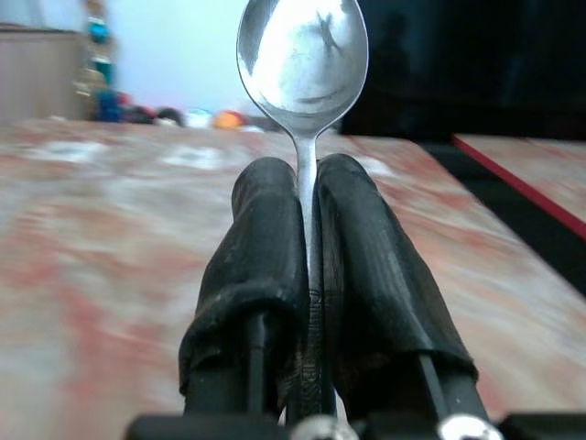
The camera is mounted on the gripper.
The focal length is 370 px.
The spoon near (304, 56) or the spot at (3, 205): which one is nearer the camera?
the spoon near (304, 56)
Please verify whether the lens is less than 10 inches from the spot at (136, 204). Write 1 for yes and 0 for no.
0
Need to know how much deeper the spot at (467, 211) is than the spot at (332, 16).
15.2 inches
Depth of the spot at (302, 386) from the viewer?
2.8 inches
